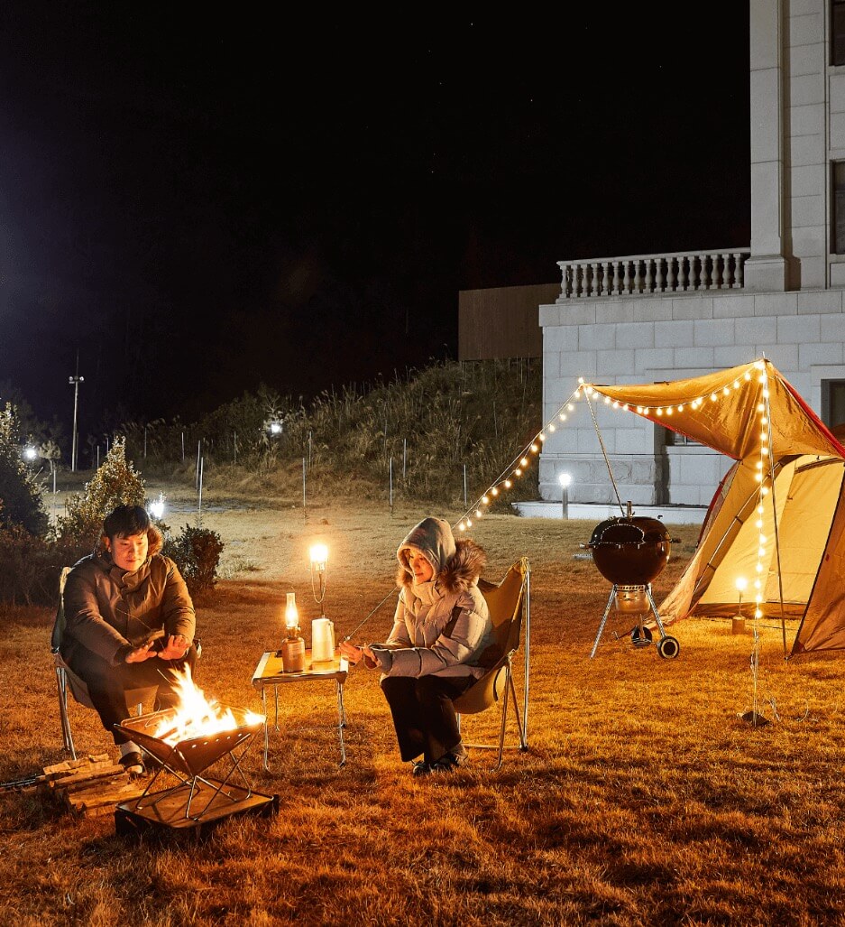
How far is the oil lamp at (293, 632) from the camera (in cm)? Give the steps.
Opposite edges: (293, 592), (293, 673)
Physical size ≈ 39.5 cm
Size in the image = 673 - 592 = 81 px
Focal length ≈ 1000 px
Depth = focal length × physical size / size in the image = 1000 × 39.5 / 81 = 487.7 cm
